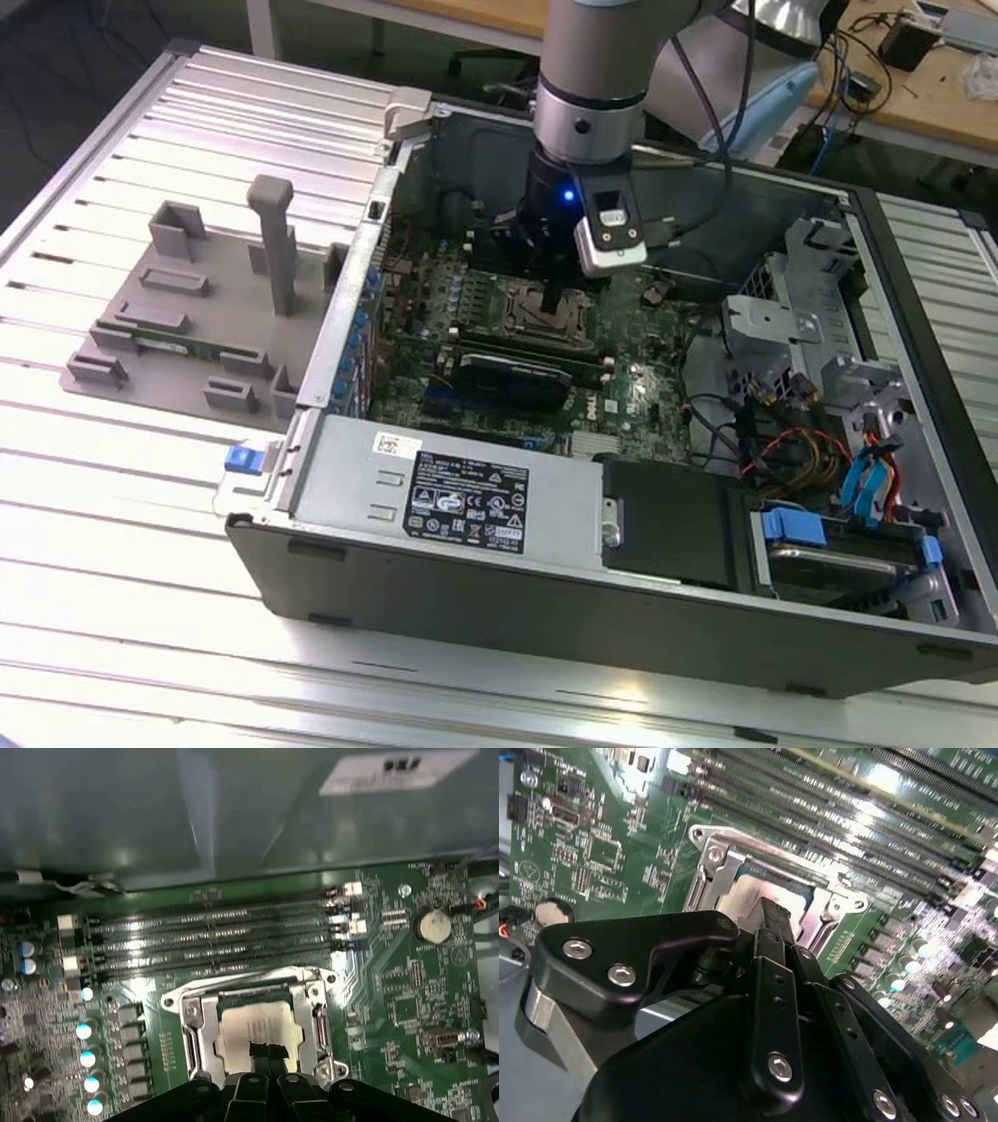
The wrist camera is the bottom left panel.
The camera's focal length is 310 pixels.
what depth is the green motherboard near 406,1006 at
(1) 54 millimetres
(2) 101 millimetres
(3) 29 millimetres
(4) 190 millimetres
(4)
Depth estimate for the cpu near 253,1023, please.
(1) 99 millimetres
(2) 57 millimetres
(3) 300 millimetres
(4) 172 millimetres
(4)
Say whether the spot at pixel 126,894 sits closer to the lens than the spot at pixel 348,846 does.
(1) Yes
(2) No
(2)
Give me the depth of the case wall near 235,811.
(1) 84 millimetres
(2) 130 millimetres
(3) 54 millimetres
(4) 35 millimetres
(1)
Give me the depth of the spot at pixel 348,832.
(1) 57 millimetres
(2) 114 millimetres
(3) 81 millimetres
(2)
